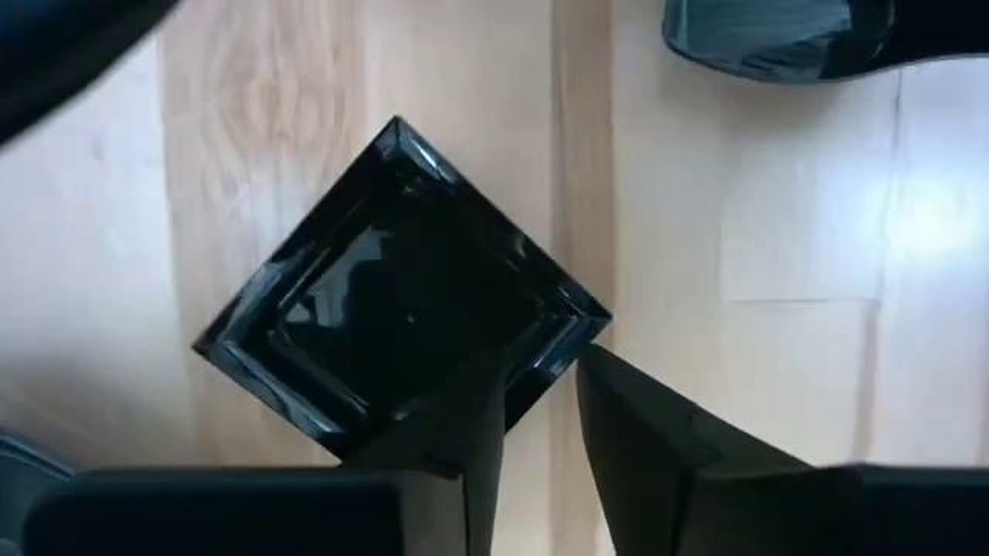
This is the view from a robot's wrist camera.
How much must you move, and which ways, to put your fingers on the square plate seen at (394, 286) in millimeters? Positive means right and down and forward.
-35, -13, 17
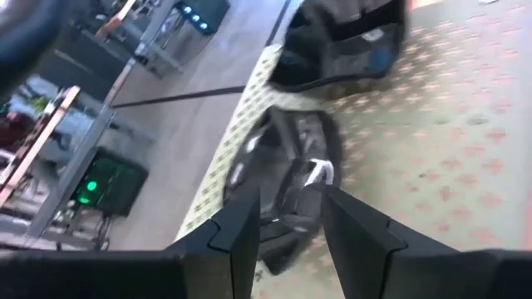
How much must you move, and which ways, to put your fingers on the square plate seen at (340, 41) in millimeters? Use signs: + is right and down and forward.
45, -65, 128
